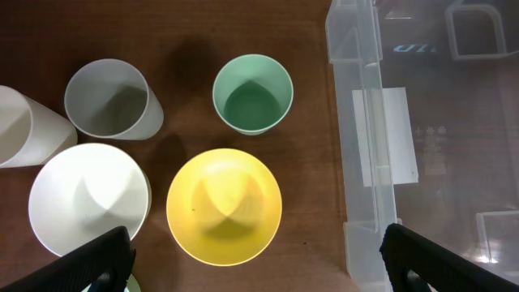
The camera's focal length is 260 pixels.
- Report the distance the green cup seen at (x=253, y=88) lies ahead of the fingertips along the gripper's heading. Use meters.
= 0.252
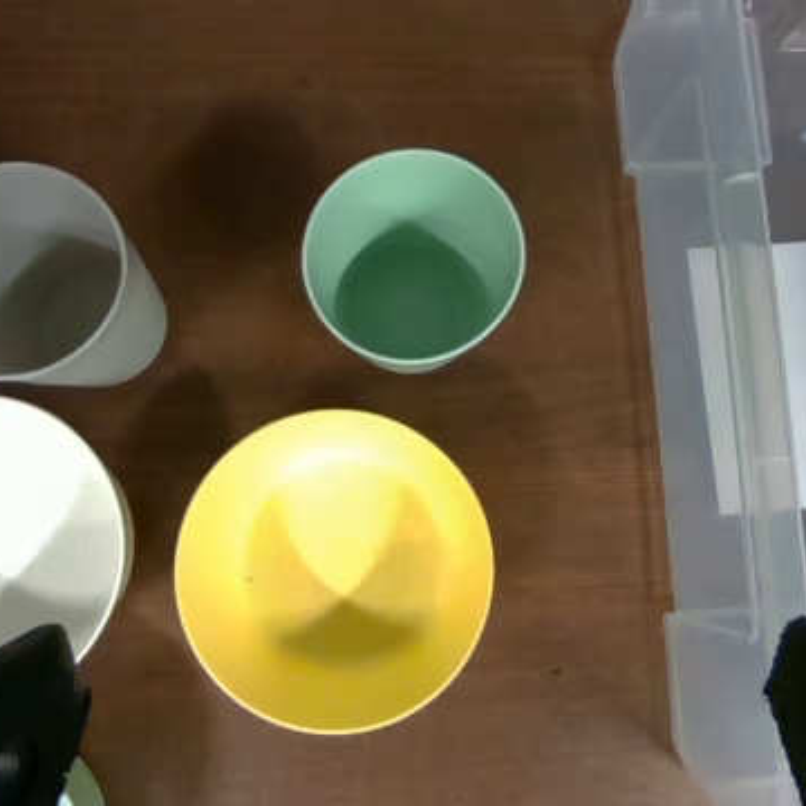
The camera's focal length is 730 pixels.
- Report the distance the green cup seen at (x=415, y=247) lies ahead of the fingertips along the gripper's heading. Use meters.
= 0.254
